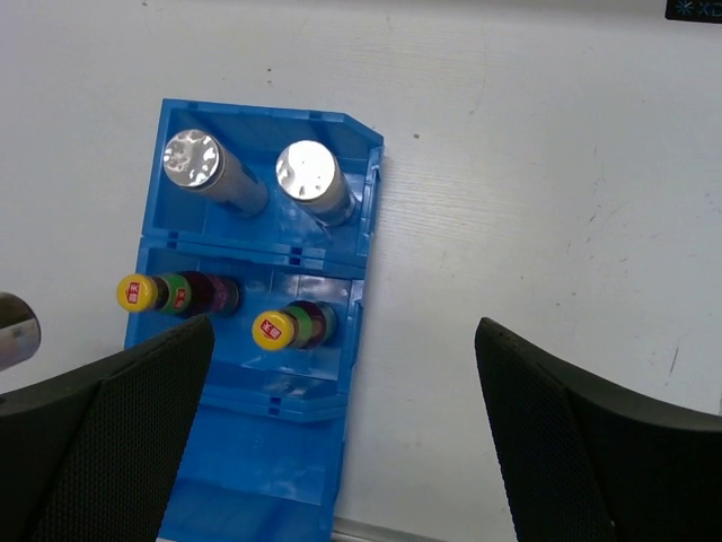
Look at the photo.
- camera depth of pixel column 211, row 282: 0.486 m.
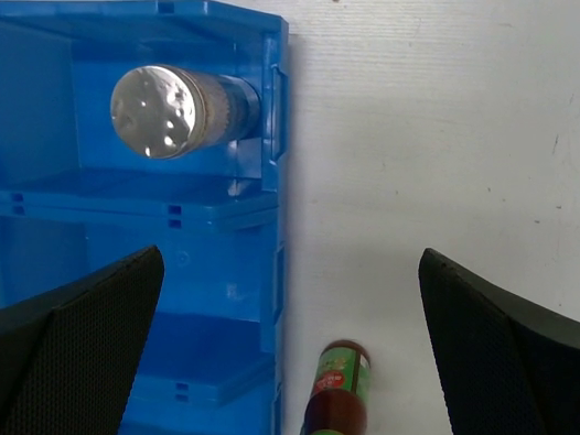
- camera depth of pixel column 518, row 191: 0.376 m.
